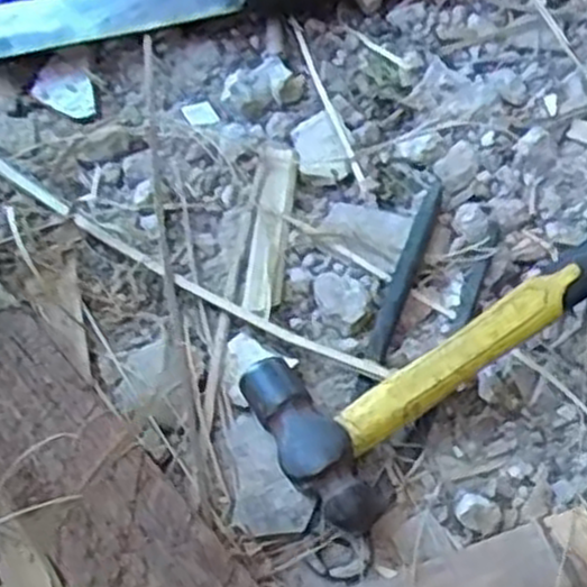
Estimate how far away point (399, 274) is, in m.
0.484
